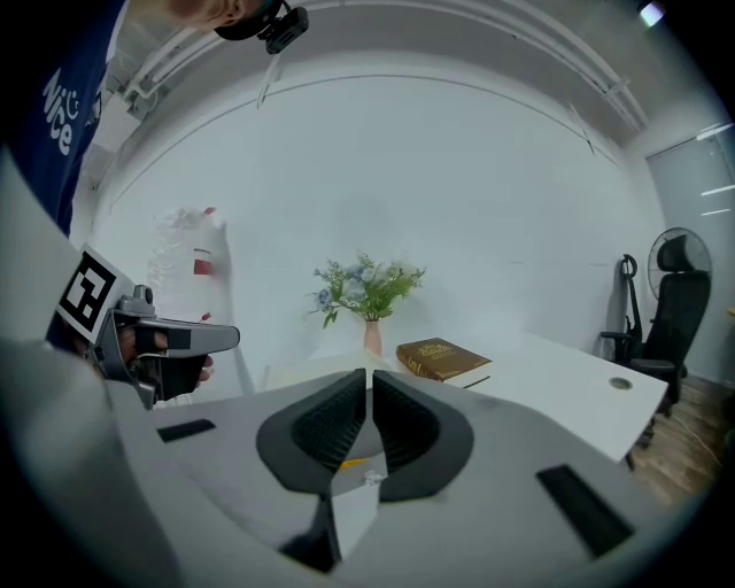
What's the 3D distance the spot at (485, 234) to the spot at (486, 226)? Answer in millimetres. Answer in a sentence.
Measured point to point, the spot at (485, 234) and the spot at (486, 226) are 37 millimetres apart.
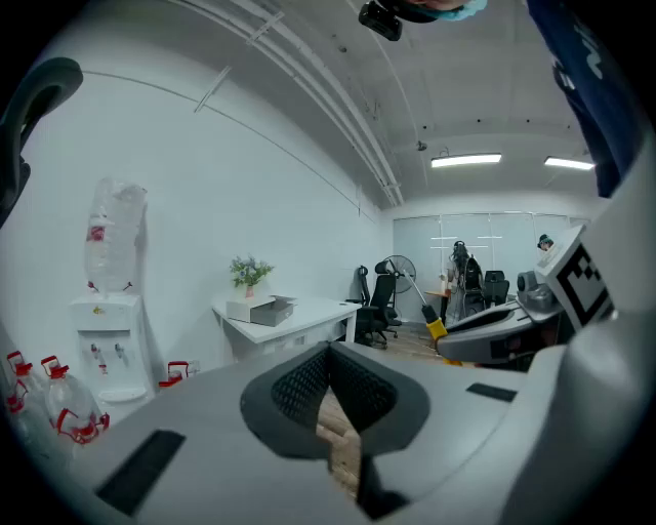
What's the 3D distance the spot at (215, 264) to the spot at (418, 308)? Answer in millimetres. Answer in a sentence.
Measured point to point, the spot at (215, 264) and the spot at (418, 308) are 3633 millimetres apart.
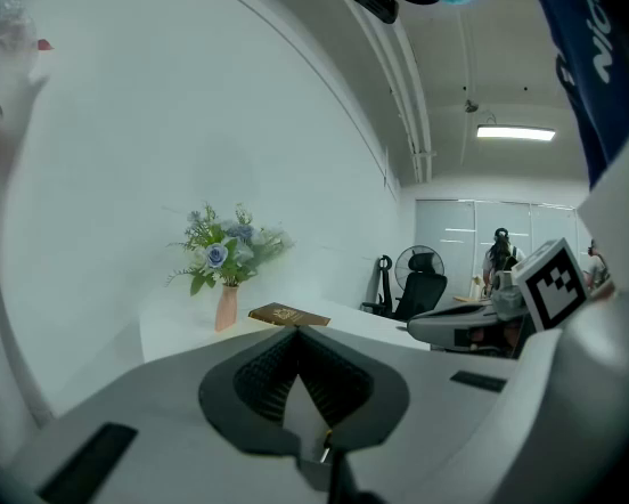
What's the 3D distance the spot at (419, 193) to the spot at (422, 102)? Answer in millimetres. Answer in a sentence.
Measured point to point, the spot at (419, 193) and the spot at (422, 102) are 2007 millimetres apart.
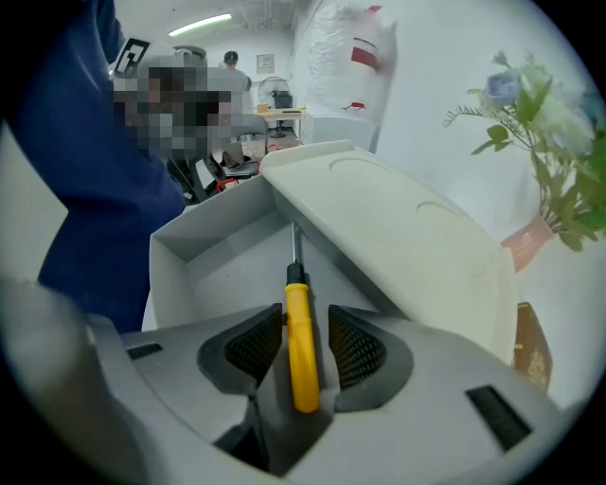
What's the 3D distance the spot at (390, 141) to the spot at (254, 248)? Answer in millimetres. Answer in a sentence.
Measured point to point, the spot at (390, 141) and the spot at (254, 248) are 629 millimetres apart.
